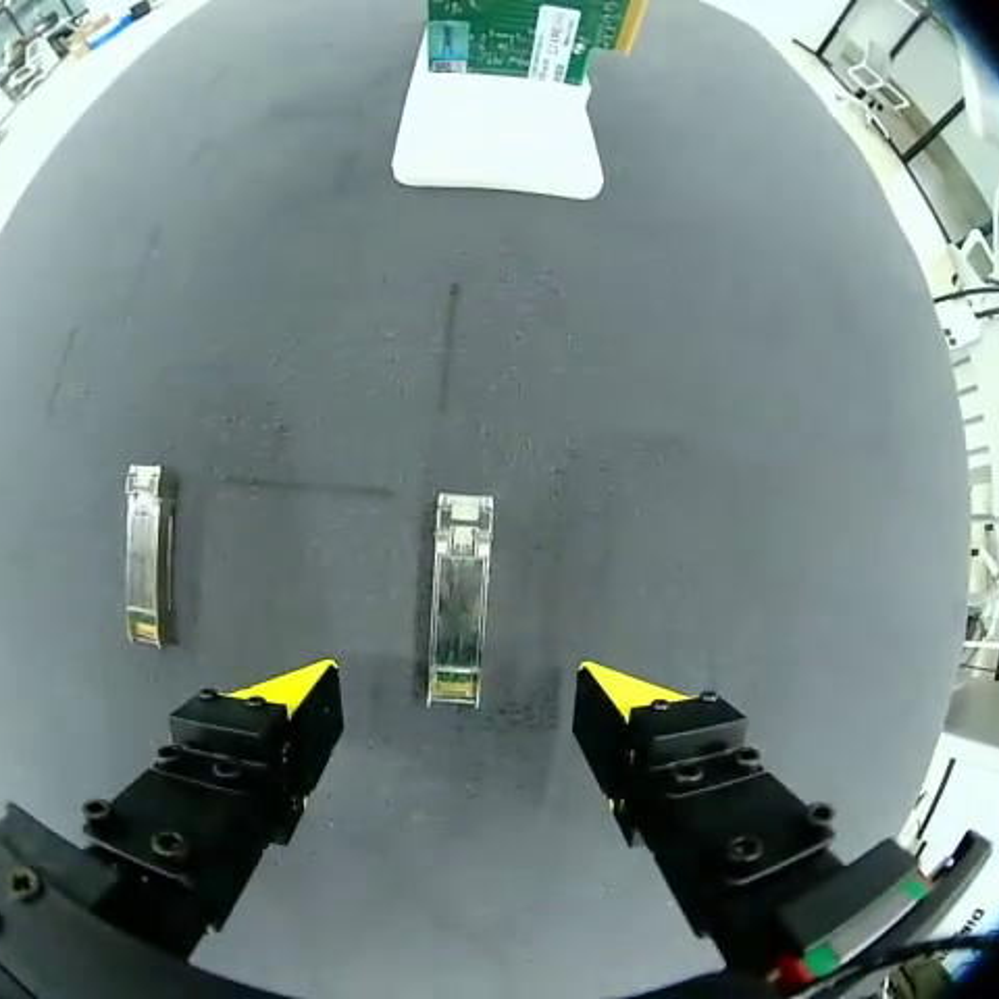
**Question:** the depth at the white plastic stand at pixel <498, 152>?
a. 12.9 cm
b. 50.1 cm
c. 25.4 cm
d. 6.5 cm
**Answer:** a. 12.9 cm

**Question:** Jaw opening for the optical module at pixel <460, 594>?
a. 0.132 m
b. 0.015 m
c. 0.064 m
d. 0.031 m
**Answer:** b. 0.015 m

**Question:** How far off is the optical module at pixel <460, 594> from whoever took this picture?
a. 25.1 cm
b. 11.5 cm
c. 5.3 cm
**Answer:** b. 11.5 cm

